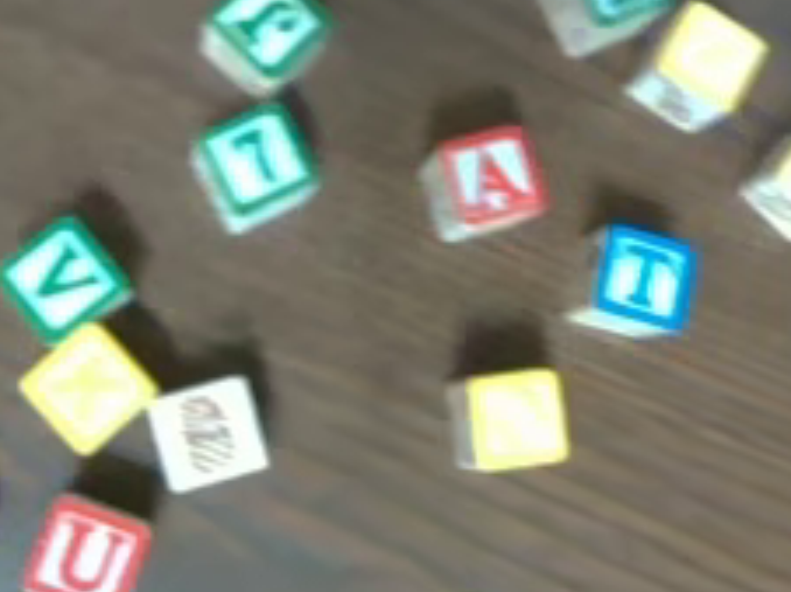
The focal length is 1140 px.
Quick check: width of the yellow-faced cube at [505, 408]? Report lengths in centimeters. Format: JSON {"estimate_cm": 3.5}
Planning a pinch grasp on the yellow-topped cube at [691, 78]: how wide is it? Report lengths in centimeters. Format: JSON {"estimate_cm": 3.5}
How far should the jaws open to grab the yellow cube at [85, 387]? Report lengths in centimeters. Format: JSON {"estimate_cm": 3.2}
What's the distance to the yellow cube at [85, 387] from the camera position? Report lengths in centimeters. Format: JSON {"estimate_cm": 34.8}
